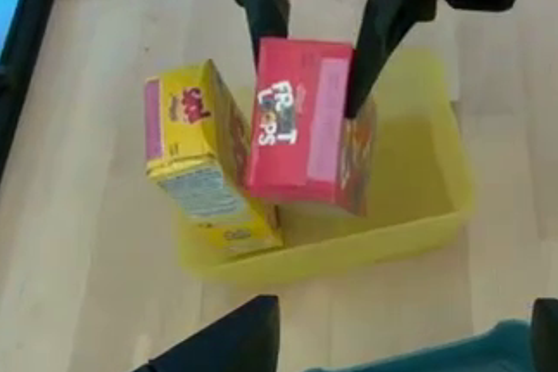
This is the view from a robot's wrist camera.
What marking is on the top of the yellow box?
It has dark reddish lettering printed on a yellow background.
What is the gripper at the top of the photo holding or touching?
It is holding a small red Froot Loops box between its black fingers.
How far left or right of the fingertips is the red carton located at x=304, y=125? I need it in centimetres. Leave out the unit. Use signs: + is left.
3.1
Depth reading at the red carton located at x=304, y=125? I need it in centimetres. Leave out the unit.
24.3
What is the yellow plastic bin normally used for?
It is normally used for holding or storing small items.
